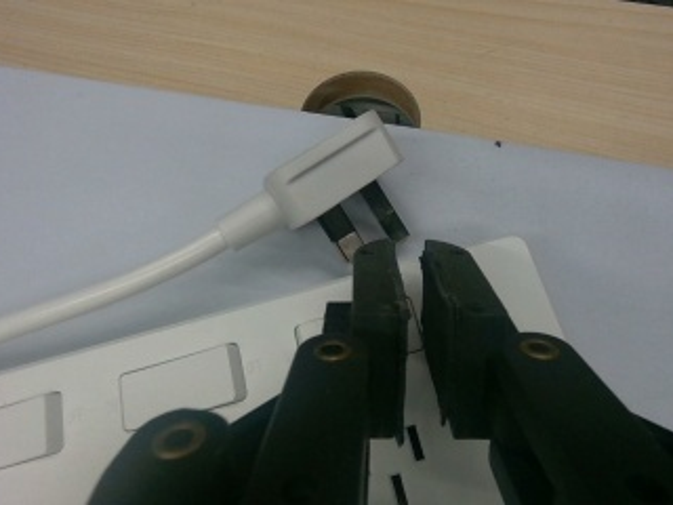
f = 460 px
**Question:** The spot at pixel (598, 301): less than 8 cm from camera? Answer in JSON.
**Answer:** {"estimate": false}

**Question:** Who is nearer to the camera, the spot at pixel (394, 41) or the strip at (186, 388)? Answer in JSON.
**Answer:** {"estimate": "strip at (186, 388)"}

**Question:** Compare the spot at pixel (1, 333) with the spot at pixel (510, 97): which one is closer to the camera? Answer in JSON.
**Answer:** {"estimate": "spot at pixel (1, 333)"}

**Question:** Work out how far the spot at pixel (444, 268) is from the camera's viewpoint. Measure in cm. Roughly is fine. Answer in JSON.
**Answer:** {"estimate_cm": 9}

